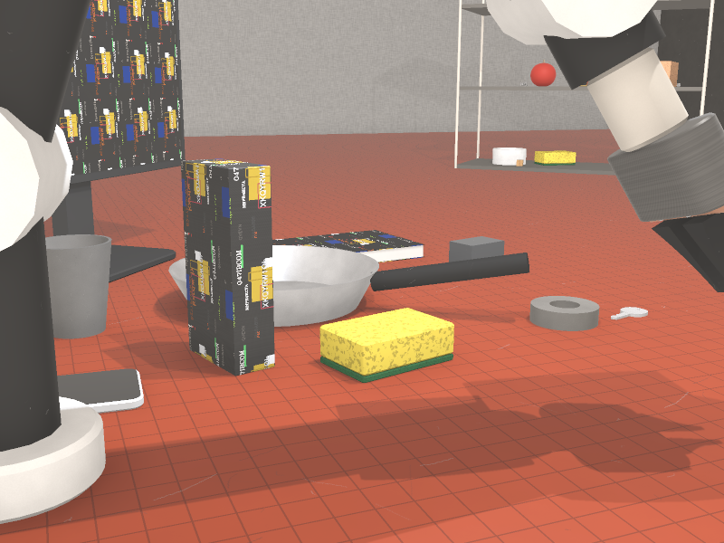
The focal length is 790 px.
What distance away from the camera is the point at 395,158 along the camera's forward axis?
2.863 m

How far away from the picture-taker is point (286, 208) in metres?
1.659

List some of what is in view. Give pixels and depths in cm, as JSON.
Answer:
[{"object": "box", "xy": [229, 262], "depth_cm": 66.9}, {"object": "sponge", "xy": [385, 344], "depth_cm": 67.9}, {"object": "key", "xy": [630, 312], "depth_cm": 87.9}]

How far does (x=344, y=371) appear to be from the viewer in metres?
0.694

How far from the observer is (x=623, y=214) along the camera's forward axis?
159.2 centimetres

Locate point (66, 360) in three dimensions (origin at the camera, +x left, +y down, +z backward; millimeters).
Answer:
(270, 82, -727)

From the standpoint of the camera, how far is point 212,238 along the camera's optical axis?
68.8 centimetres

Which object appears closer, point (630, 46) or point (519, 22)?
point (630, 46)

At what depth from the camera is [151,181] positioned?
2.135 m

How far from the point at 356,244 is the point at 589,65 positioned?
0.673 meters

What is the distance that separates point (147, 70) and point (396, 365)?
731 millimetres

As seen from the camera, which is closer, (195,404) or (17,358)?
(17,358)

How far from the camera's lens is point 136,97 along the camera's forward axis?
117.8cm

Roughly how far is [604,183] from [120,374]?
1.727 metres

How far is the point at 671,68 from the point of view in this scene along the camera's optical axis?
2291mm

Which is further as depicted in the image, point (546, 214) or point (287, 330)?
point (546, 214)

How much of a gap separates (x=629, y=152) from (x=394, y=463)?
27.0 cm

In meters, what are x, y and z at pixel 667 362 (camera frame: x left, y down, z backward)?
(-0.280, 0.083, -0.729)
